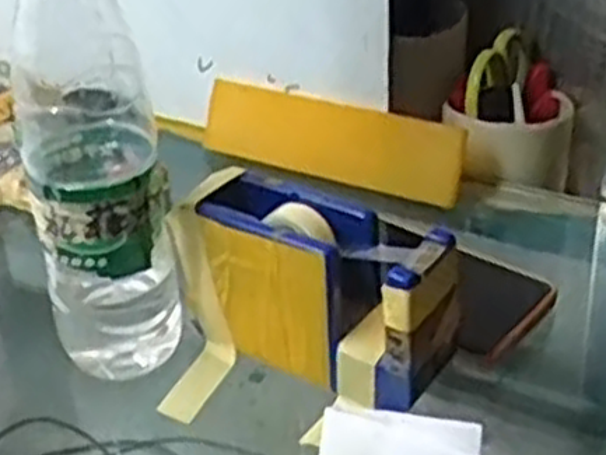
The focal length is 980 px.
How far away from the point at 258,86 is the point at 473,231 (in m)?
0.180

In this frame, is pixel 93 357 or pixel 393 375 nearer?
pixel 393 375

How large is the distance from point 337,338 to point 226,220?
0.077m

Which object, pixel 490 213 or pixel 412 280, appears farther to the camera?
pixel 490 213

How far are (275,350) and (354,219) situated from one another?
78 mm

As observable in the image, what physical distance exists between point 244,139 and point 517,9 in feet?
0.698

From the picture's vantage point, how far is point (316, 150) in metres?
0.658

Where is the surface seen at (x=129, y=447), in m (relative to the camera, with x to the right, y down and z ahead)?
(-0.120, 0.152, 0.679)

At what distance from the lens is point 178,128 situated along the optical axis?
738 millimetres

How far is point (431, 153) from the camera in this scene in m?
0.612

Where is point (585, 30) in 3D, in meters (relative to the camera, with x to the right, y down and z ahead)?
(0.184, -0.129, 0.652)

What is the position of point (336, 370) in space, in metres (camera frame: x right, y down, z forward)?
(0.016, 0.067, 0.466)

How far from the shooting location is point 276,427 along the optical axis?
0.721 metres

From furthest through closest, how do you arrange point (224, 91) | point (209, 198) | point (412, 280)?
1. point (224, 91)
2. point (209, 198)
3. point (412, 280)

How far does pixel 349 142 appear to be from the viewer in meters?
0.644

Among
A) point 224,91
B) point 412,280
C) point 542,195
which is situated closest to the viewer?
point 412,280

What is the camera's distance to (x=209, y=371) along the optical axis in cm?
50.0

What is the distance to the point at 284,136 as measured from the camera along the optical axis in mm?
668

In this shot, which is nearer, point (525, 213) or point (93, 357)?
point (93, 357)

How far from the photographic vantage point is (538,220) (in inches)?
24.72

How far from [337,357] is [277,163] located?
24.1 cm

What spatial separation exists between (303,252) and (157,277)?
0.102 meters

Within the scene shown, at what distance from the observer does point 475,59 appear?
66.1cm
